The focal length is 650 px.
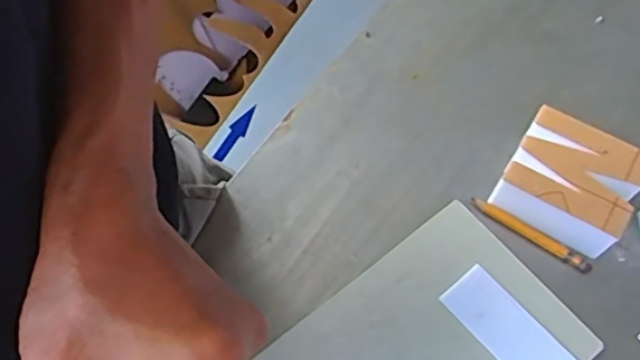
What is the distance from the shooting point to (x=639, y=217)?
467 millimetres

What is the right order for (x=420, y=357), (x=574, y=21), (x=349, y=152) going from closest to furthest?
1. (x=420, y=357)
2. (x=349, y=152)
3. (x=574, y=21)

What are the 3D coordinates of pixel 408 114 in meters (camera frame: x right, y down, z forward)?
(0.070, -0.052, 0.518)

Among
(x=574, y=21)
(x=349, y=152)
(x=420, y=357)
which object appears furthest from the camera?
(x=574, y=21)

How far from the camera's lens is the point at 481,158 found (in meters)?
0.494

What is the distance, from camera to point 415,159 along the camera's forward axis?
501 millimetres

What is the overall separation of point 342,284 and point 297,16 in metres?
1.102

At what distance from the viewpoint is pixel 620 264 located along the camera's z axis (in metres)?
0.465

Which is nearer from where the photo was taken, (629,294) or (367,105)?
(629,294)

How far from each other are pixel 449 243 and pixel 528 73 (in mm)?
166

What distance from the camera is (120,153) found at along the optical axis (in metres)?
0.255

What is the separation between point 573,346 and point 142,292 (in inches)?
12.33

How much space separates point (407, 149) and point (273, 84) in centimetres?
90.6

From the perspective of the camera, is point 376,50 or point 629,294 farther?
point 376,50

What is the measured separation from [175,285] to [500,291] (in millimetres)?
274

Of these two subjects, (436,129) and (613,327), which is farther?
(436,129)

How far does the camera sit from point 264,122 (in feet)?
4.442

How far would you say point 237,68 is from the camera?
54.46 inches

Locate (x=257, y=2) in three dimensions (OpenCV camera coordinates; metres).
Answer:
(-0.136, -0.388, 1.415)

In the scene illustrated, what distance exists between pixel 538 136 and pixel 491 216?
6.5 centimetres

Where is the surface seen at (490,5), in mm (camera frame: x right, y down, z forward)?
(147, -151, 566)

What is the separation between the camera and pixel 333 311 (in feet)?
1.425

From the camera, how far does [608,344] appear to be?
433 millimetres
